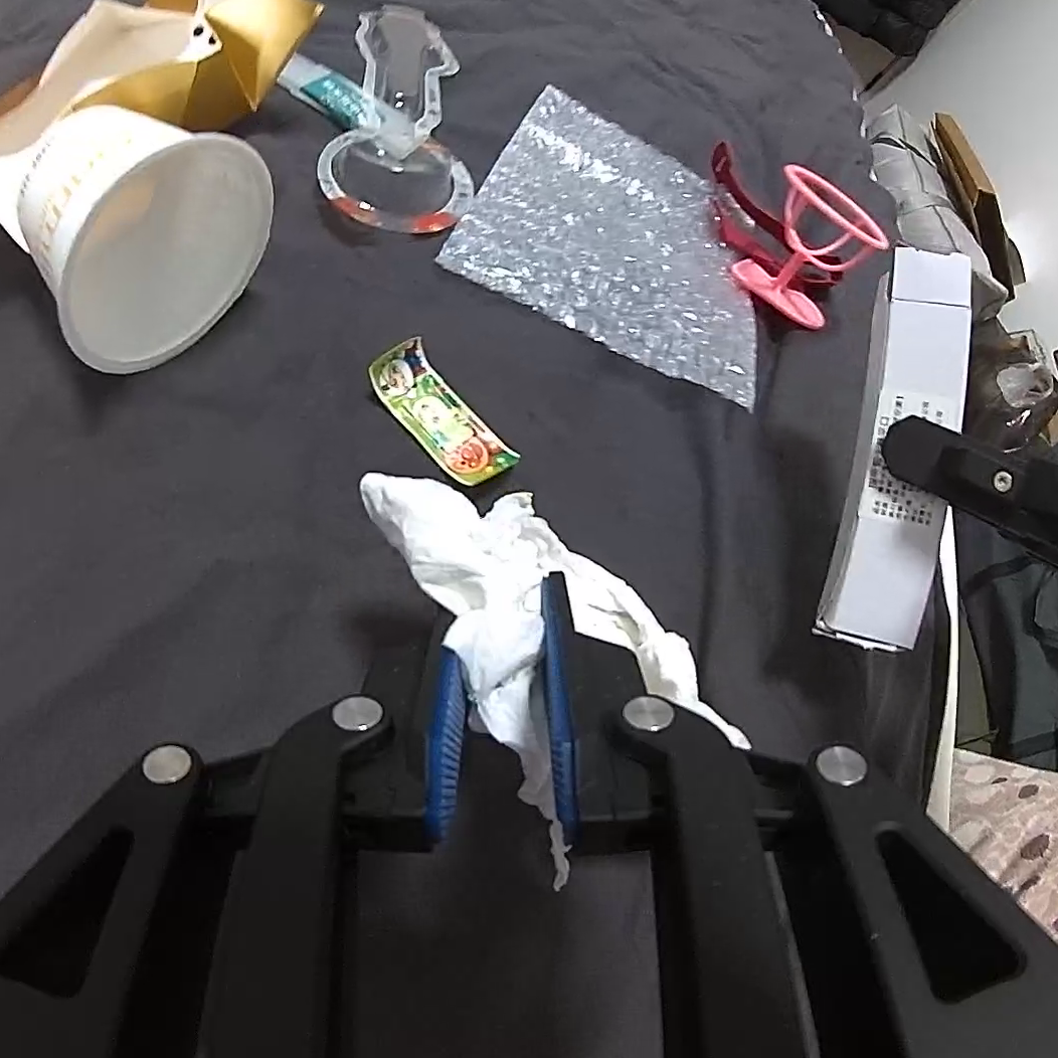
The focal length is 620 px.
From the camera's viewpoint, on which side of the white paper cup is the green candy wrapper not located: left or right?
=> Left.
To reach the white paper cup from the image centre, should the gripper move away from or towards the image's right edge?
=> Away from.
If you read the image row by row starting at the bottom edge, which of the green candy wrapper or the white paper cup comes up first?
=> The green candy wrapper.
